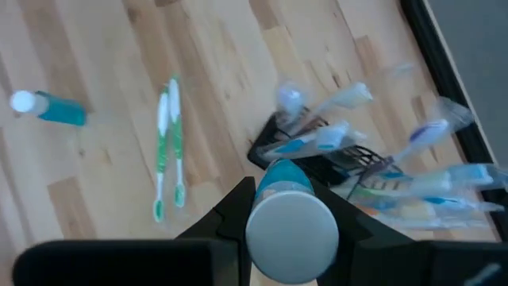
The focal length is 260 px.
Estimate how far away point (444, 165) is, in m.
0.389
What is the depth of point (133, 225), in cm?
34.8
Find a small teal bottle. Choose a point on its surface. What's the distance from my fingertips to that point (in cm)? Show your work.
Where the fingertips would meet: pixel (279, 187), depth ≈ 10.9 cm
Small teal bottle: pixel (57, 110), depth ≈ 30.0 cm
Ahead = object depth - fingertip depth = 30.0 - 10.9 = 19.1 cm
Right of the fingertips ≈ -24.1 cm
Down from the fingertips ≈ -5.8 cm
Straight-line distance = √(ahead² + right² + down²) = √(19.1² + (-24.1)² + (-5.8)²) = 31.3 cm
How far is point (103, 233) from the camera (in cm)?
34.4
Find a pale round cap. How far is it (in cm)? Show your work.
Position in the image: (291, 231)
Edges: (246, 237), (338, 237)
Apparent size = 338 - 246 = 92 px
Real size ≈ 2.3 cm
Depth = focal length × real size / apparent size = 260 × 2.3 / 92 = 6.5 cm
